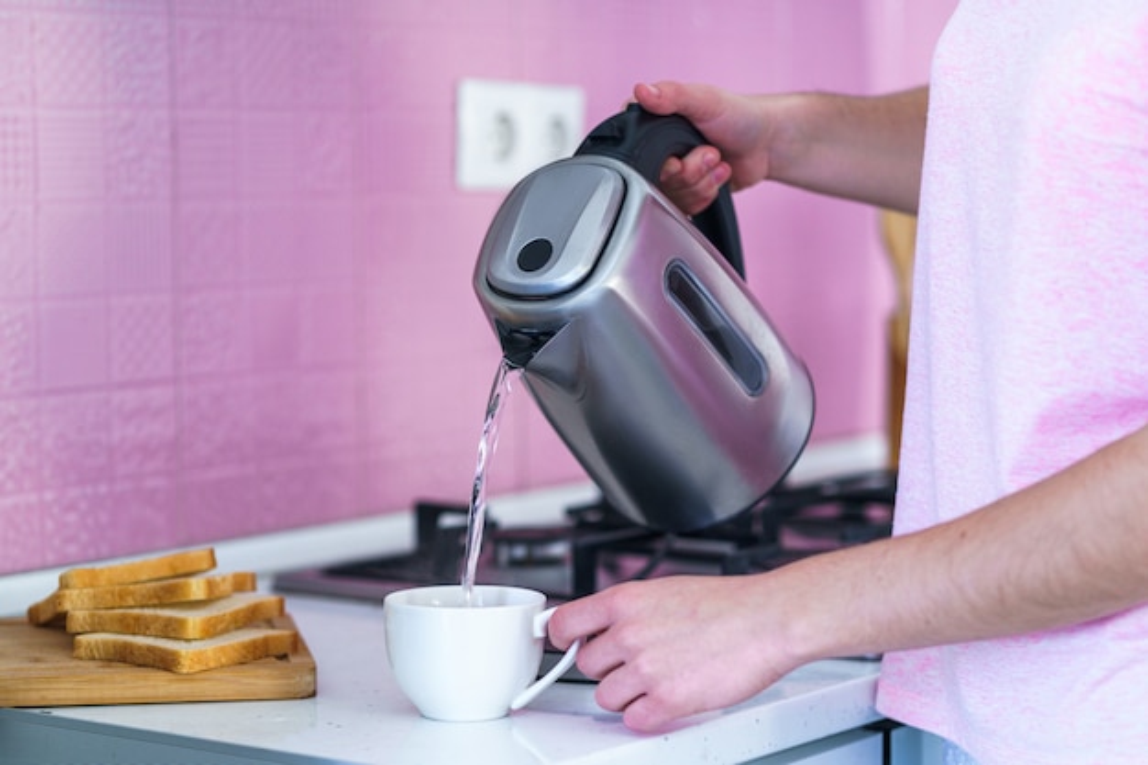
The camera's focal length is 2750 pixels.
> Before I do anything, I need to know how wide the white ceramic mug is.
0.09 m
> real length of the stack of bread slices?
0.14 m
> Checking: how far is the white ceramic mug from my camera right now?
1.38 m
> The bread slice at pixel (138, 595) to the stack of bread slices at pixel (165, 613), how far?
0.04 m
